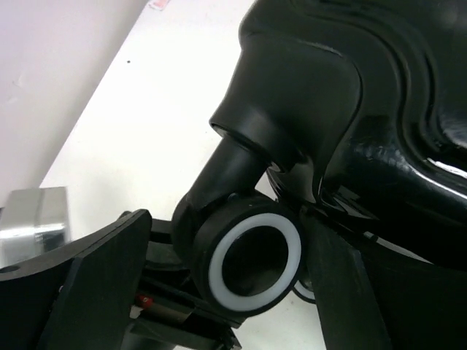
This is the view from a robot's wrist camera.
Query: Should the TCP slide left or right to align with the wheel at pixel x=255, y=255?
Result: I'm going with right.
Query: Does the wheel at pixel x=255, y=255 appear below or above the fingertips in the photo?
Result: The wheel at pixel x=255, y=255 appears below the fingertips in the photo.
